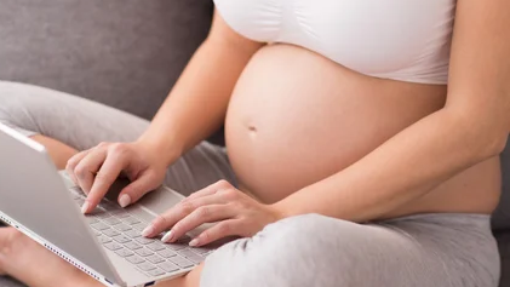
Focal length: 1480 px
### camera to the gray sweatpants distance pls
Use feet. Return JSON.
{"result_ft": 5.6}

